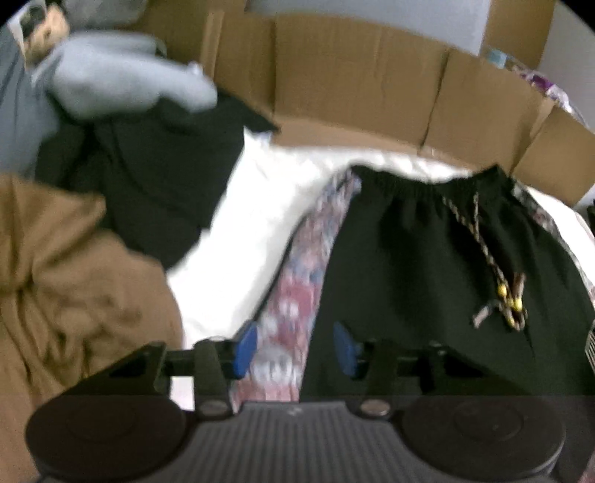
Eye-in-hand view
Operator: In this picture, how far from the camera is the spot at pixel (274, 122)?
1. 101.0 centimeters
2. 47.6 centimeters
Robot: 2. 47.6 centimeters
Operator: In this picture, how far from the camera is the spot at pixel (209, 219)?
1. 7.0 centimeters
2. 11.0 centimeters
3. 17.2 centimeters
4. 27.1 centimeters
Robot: 4. 27.1 centimeters
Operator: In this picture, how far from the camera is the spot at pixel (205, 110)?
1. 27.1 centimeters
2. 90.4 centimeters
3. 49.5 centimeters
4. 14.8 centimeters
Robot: 1. 27.1 centimeters
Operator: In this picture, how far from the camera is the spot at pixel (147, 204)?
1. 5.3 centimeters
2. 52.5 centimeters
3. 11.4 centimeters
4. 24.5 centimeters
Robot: 4. 24.5 centimeters
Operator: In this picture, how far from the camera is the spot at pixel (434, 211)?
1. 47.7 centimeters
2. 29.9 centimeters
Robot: 2. 29.9 centimeters
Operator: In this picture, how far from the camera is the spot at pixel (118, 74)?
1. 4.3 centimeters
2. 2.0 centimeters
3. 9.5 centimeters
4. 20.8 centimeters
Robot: 4. 20.8 centimeters
